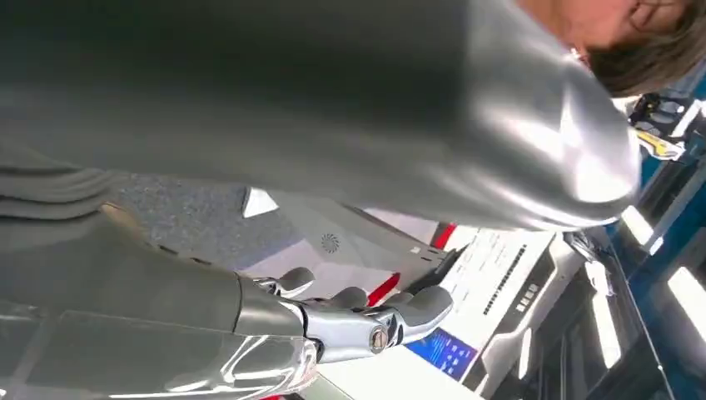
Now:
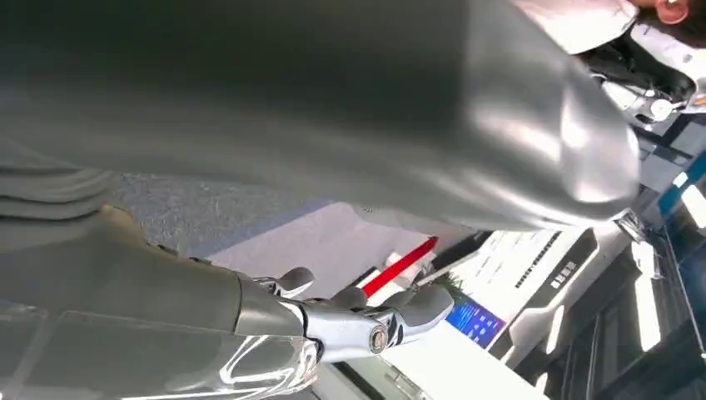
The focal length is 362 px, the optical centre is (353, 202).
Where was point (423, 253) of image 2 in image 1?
[388, 289]
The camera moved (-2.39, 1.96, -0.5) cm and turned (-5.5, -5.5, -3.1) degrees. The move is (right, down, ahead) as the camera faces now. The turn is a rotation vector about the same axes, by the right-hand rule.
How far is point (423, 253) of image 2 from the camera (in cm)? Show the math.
Match in image 1: (388, 289)
Lens distortion: small
Corrected for the turn = (388, 289) rotated by (5.5, 5.5, 3.1) degrees = (419, 257)
Disparity in x = 419 - 423 = -4 px, too small to triangulate
Estimated depth ≈ 150.3 cm
